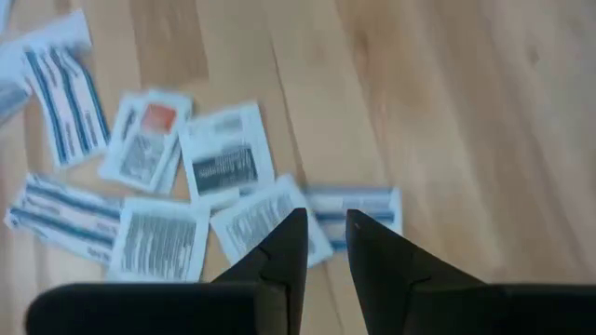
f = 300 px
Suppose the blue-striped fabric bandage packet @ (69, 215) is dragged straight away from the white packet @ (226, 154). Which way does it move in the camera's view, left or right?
left
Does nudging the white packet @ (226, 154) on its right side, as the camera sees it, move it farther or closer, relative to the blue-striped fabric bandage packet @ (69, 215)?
closer
